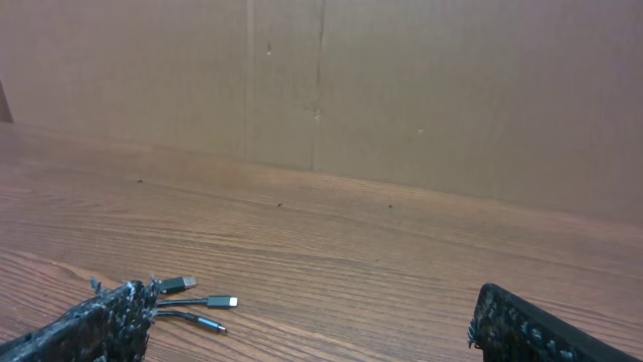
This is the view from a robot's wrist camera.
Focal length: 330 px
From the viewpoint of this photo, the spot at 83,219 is 0.462 metres away.
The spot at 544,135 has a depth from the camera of 0.534 metres.
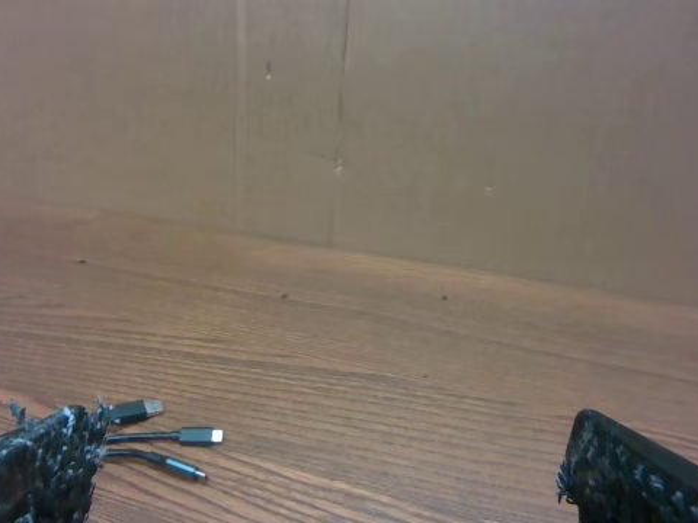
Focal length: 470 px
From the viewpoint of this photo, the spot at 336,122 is 0.604 metres away.
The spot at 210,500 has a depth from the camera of 0.291 metres.
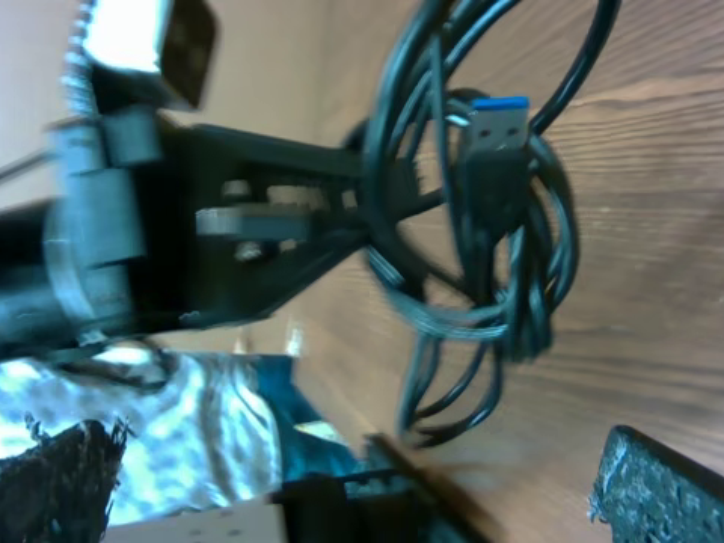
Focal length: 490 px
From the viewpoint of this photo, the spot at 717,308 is 0.267 metres away.
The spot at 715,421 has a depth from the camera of 0.264 metres.
